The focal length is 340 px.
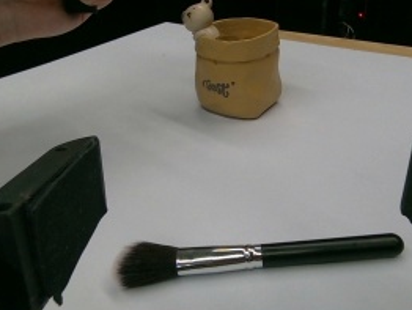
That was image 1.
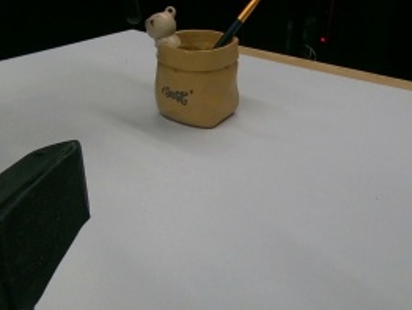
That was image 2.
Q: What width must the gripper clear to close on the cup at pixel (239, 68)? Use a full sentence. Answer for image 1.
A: The real width of the cup at pixel (239, 68) is roughly 76 mm.
